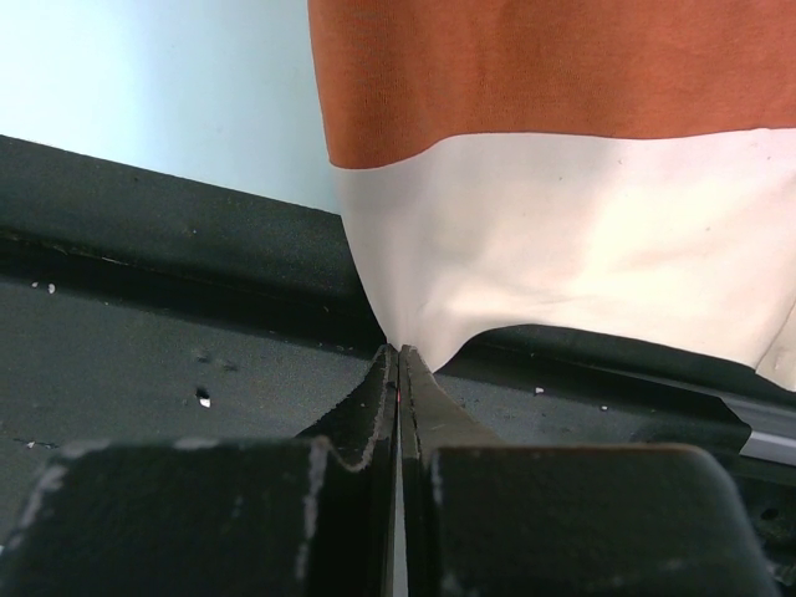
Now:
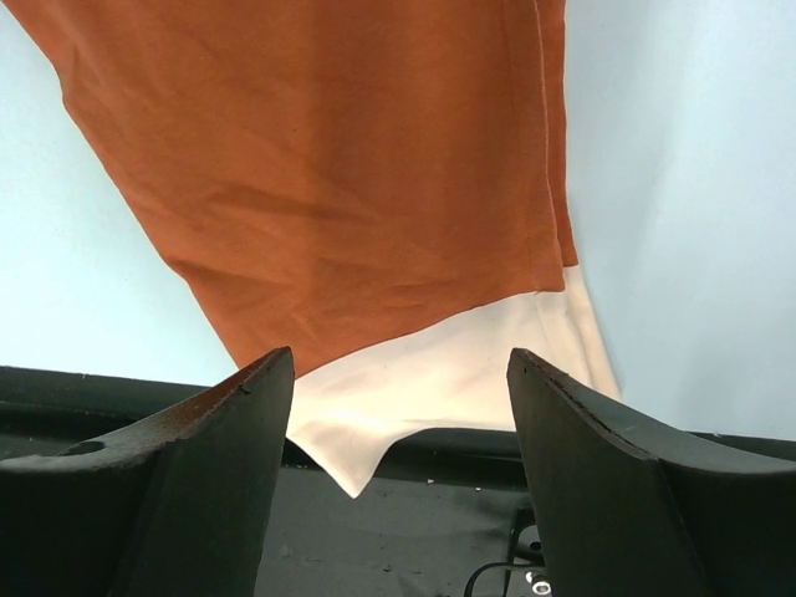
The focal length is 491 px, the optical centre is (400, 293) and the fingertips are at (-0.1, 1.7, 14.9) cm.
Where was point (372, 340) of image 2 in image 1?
[578, 127]
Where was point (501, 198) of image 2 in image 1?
out of view
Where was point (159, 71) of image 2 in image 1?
out of view
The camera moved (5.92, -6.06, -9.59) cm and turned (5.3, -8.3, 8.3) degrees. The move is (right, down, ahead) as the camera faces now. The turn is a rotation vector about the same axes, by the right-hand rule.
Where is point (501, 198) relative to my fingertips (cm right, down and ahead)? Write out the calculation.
Same point in image 1: out of view, so can't triangulate
Depth ≈ 17.8 cm
Right of the camera = (x - centre x) × depth / focal length = (501 - 400) × 17.8 / 491 = 3.7 cm
Down from the camera = (y - centre y) × depth / focal length = (198 - 293) × 17.8 / 491 = -3.4 cm
Offset = (right, down, depth) - fingertips = (3.7, -3.4, 17.8) - (-0.1, 1.7, 14.9) = (3.8, -5.1, 2.9) cm
Is that point where the fingertips would close? no
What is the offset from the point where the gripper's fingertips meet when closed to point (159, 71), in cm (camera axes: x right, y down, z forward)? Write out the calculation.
Same point in image 1: out of view, so can't triangulate
Depth ≈ 16.9 cm
Right of the camera = (x - centre x) × depth / focal length = (159 - 400) × 16.9 / 491 = -8.3 cm
Down from the camera = (y - centre y) × depth / focal length = (71 - 293) × 16.9 / 491 = -7.6 cm
Offset = (right, down, depth) - fingertips = (-8.3, -7.6, 16.9) - (-0.1, 1.7, 14.9) = (-8.2, -9.3, 2.0) cm
Is that point where the fingertips would close? no
